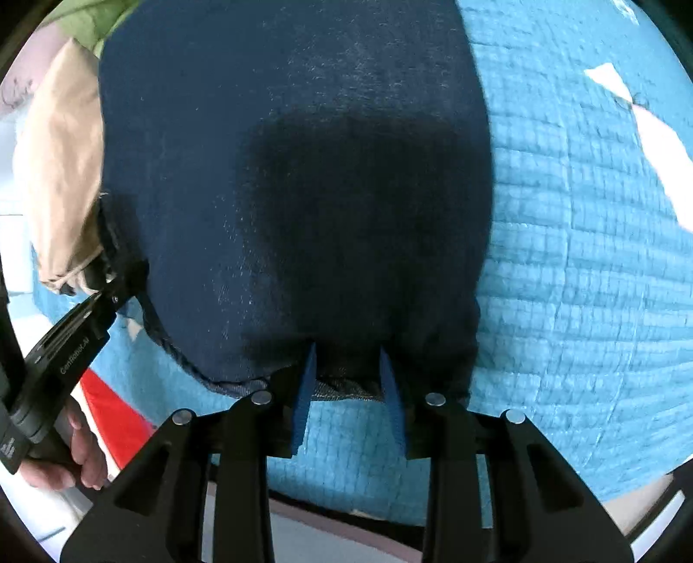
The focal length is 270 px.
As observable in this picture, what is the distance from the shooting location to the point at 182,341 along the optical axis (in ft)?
0.489

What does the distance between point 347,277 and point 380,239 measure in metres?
0.020

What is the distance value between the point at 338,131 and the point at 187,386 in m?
0.194

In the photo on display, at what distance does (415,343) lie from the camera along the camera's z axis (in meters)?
0.105

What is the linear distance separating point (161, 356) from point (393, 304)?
187 millimetres

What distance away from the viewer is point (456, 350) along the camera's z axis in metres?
0.103

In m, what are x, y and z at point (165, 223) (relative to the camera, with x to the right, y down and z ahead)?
(-0.112, -0.036, 0.135)

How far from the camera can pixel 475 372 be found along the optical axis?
0.104m

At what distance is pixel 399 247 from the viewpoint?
0.334ft

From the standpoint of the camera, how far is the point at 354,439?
0.418ft

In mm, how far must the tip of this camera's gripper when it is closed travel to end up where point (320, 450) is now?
65

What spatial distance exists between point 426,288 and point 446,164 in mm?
50

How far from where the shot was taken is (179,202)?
128 mm

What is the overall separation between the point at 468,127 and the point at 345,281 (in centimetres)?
8.3

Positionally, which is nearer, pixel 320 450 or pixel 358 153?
pixel 358 153

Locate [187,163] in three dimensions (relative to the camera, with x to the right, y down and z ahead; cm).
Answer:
(-9.1, -6.8, 12.2)

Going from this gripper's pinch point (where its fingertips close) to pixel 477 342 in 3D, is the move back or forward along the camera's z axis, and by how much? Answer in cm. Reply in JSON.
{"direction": "back", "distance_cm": 2.7}

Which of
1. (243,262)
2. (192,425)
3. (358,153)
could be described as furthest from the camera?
(243,262)

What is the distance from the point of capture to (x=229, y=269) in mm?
125

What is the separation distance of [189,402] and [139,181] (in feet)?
0.553

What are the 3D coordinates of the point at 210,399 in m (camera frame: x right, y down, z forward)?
(-0.095, 0.082, 0.156)

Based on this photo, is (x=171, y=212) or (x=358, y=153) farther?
(x=171, y=212)

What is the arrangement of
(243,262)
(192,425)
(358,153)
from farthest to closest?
(243,262), (358,153), (192,425)

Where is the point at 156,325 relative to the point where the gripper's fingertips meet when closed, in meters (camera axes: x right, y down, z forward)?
(-0.140, -0.005, 0.028)

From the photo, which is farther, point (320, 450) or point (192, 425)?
point (320, 450)

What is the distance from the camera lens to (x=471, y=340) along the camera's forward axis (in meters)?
0.102

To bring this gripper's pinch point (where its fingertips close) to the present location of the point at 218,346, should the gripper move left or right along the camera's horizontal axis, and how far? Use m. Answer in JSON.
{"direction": "left", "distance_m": 0.074}
